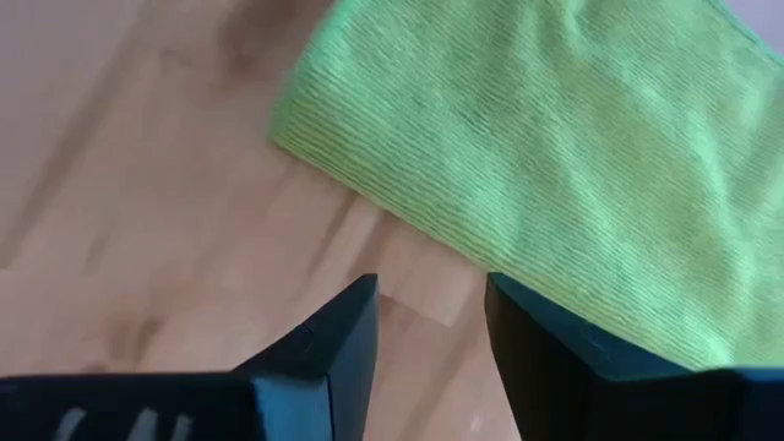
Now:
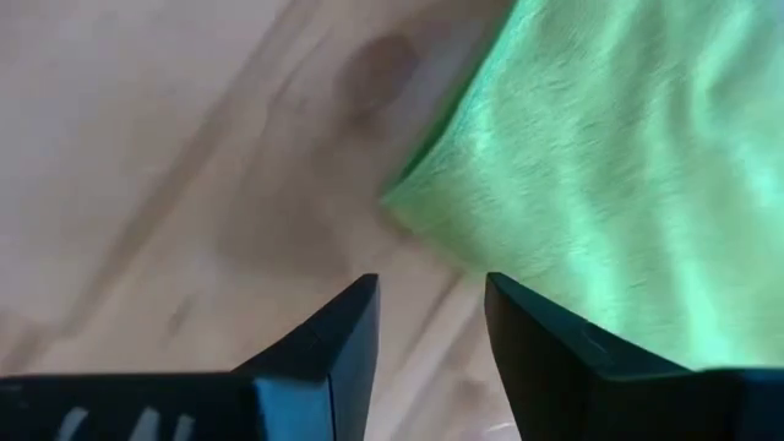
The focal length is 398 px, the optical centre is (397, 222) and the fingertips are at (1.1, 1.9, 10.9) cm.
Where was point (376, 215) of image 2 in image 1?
[265, 147]
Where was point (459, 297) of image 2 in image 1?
[356, 215]
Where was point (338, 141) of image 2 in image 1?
[224, 84]
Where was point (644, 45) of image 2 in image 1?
out of view
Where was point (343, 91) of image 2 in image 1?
[225, 40]
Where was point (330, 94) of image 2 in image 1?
[213, 44]
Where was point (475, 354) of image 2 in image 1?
[380, 269]
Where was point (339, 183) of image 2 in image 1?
[229, 120]
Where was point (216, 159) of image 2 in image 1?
[117, 108]
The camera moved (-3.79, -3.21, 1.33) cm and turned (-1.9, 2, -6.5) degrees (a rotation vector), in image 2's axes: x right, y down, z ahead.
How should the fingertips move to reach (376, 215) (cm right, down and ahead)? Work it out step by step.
Same point in image 1: (265, 147)
Lens distortion: small
With the camera's turn undone = (265, 147) rotated by (1.9, -2, 6.5) degrees = (259, 117)
Shift in x = 259 − 376 = -117 px
Pixels from centre = 259 − 397 = -138 px
Depth = (focal length × move right − pixels from centre × move ahead) ÷ shift = (398 × (-3.79) − (-138) × 1.33) ÷ (-117) = (-1508.42 − (-183.54)) ÷ (-117) = -1324.88 ÷ (-117) = 11.3 cm
Right of the camera = (x − centre x) × depth ÷ focal length = (376 − 397) × 11.3 ÷ 398 = -0.6 cm
Down from the camera = (y − centre y) × depth ÷ focal length = (215 − 222) × 11.3 ÷ 398 = -0.2 cm
Offset = (right, down, depth) − fingertips = (-0.6, -0.2, 11.3) − (1.1, 1.9, 10.9) = (-1.7, -2.1, 0.4) cm
Would closing now pinch that exact spot? maybe
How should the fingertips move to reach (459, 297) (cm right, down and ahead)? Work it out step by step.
Same point in image 1: (356, 215)
Lens distortion: small
With the camera's turn undone = (356, 215) rotated by (1.9, -2, 6.5) degrees = (344, 196)
Shift in x = 344 − 459 = -115 px
Pixels from centre = 344 − 397 = -53 px
Depth = (focal length × move right − pixels from centre × move ahead) ÷ shift = (398 × (-3.79) − (-53) × 1.33) ÷ (-115) = (-1508.42 − (-70.49)) ÷ (-115) = -1437.93 ÷ (-115) = 12.5 cm
Right of the camera = (x − centre x) × depth ÷ focal length = (459 − 397) × 12.5 ÷ 398 = 1.9 cm
Down from the camera = (y − centre y) × depth ÷ focal length = (297 − 222) × 12.5 ÷ 398 = 2.4 cm
Offset = (right, down, depth) − fingertips = (1.9, 2.4, 12.5) − (1.1, 1.9, 10.9) = (0.8, 0.5, 1.6) cm
Would closing now pinch that exact spot? maybe
